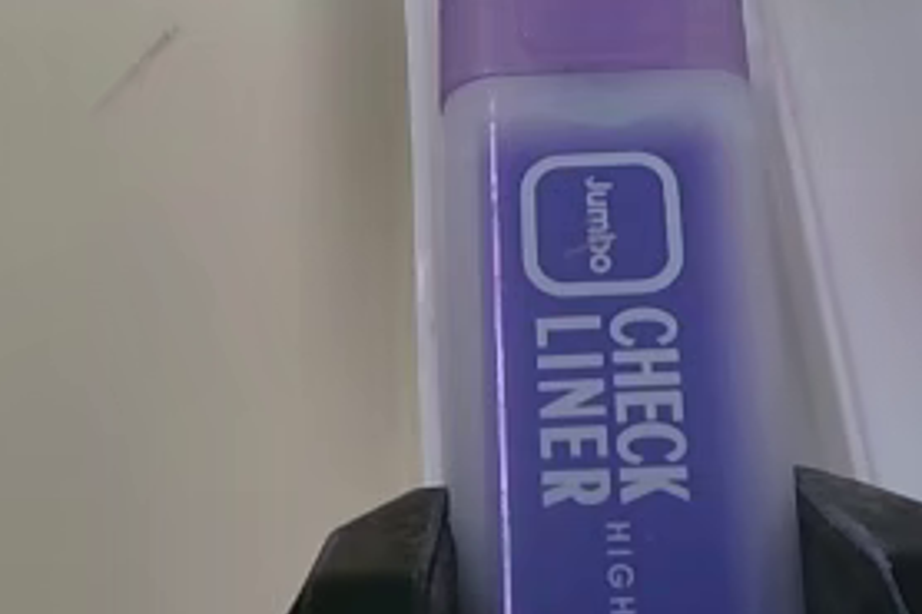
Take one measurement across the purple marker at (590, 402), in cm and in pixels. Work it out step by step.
True size ~ 2.4 cm
Edges: (449, 409), (783, 394)
Apparent size = sqrt((783 - 449)**2 + (409 - 394)**2) = 334 px
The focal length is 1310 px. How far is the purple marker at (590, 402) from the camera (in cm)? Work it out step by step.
Distance = focal length * true size / apparent size = 1310 * 2.4 / 334 = 9.4 cm
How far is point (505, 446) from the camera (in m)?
0.090
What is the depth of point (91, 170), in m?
0.165
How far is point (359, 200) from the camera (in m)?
0.157
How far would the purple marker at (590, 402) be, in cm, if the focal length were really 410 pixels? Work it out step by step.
Distance = focal length * true size / apparent size = 410 * 2.4 / 334 = 2.9 cm
